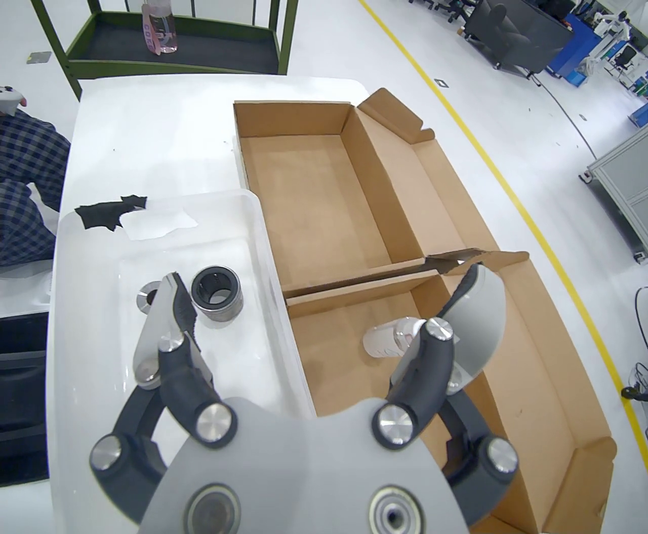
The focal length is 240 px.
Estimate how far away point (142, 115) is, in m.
0.414
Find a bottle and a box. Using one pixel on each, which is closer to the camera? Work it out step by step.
Bottle: pixel (160, 38), depth ≈ 74.8 cm
Box: pixel (372, 221), depth ≈ 41.1 cm
Compare the depths: 41.1 < 74.8
Answer: box
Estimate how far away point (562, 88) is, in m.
2.733
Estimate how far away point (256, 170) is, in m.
0.408
